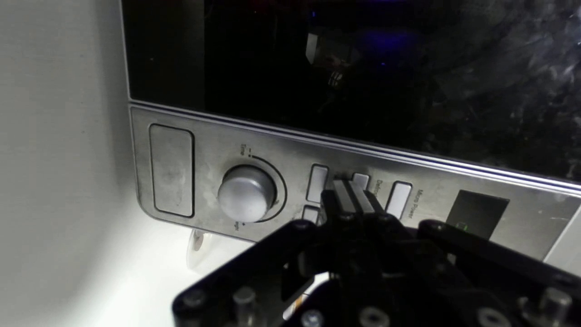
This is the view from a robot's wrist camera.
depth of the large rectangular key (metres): 0.208
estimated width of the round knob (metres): 0.031
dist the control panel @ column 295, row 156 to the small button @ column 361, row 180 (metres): 0.038
